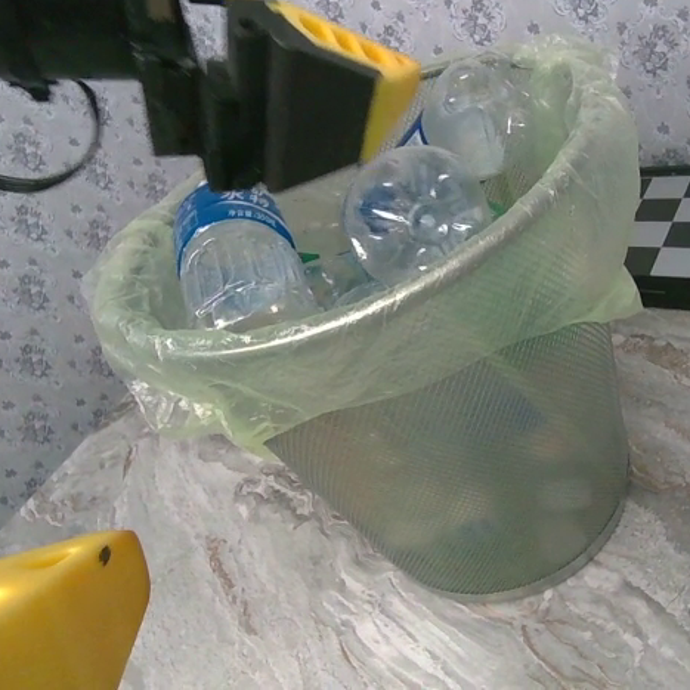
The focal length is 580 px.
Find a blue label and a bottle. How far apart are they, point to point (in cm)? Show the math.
Blue label: pixel (206, 209), depth: about 30.0 cm
Bottle: pixel (241, 277), depth: about 26.4 cm
Offset in the image plane: about 5.0 cm
Depth offset = 30.0 - 26.4 = 3.6 cm
Straight-line distance = sqrt(offset in the image plane^2 + depth offset^2) = sqrt(5.0^2 + 3.6^2) = 6.2 cm
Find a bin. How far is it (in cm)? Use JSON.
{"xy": [461, 435], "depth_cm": 26.1}
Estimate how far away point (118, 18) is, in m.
0.184
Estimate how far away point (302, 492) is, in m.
0.534
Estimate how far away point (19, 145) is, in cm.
70.2
